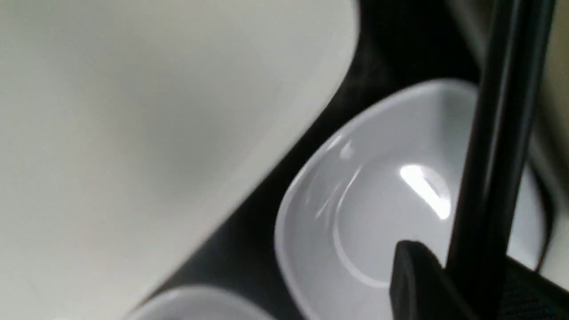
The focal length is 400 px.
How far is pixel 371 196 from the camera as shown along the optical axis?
0.218 meters

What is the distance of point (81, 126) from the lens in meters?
0.207

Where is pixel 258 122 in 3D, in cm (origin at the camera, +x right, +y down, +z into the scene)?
(-1.7, -2.2, 20.0)

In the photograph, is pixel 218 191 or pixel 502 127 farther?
pixel 218 191

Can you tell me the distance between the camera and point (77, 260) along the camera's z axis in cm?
21.9

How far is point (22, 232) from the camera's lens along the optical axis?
21.6cm

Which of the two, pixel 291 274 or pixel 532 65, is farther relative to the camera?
pixel 291 274

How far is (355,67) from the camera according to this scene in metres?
0.212

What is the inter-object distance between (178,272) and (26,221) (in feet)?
0.282

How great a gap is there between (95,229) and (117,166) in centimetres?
3.7

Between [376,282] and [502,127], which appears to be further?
[376,282]

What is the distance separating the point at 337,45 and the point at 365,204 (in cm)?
8.5

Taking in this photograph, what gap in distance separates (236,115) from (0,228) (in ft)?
0.462

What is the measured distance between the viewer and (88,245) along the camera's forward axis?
0.715ft

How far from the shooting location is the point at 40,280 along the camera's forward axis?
21.9 centimetres

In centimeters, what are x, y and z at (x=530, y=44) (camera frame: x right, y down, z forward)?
(5.5, -2.8, 9.3)

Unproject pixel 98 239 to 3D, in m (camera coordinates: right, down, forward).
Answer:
(-0.104, 0.039, 0.217)

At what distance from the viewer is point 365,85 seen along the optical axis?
0.214 metres

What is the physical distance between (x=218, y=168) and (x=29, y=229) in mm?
108

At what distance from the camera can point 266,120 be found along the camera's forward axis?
19.7cm

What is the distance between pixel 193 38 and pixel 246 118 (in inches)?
1.82
